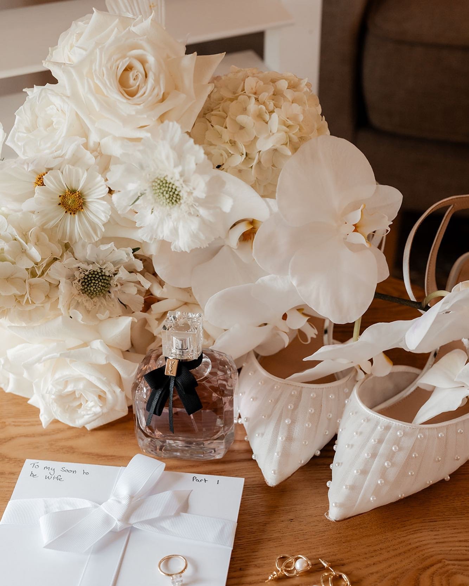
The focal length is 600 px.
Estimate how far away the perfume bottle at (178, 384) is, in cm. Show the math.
Edge pixels: (184, 311), (184, 459)
Physical span parallel to the image plane ≈ 14.9 cm
Span in pixels = 459 - 311 = 148 px
Distance from the camera = focal length · physical span / span in pixels = 600 · 14.9 / 148 = 60.4 cm
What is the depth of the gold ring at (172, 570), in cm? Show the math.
Edge pixels: (157, 565), (188, 565)
Physical span parallel to the image plane ≈ 2.7 cm
Span in pixels = 188 - 157 = 31 px
Distance from the camera = focal length · physical span / span in pixels = 600 · 2.7 / 31 = 52.3 cm
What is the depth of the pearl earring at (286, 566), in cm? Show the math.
Edge pixels: (270, 574), (311, 566)
Physical span parallel to the image plane ≈ 3.7 cm
Span in pixels = √((311 - 270)² + (574 - 566)²) = 42 px
Distance from the camera = focal length · physical span / span in pixels = 600 · 3.7 / 42 = 52.9 cm
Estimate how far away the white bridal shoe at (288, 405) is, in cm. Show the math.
Edge pixels: (245, 432), (357, 372)
Physical span parallel to the image plane ≈ 12.9 cm
Span in pixels = √((357 - 245)² + (432 - 372)²) = 127 px
Distance from the camera = focal length · physical span / span in pixels = 600 · 12.9 / 127 = 60.9 cm
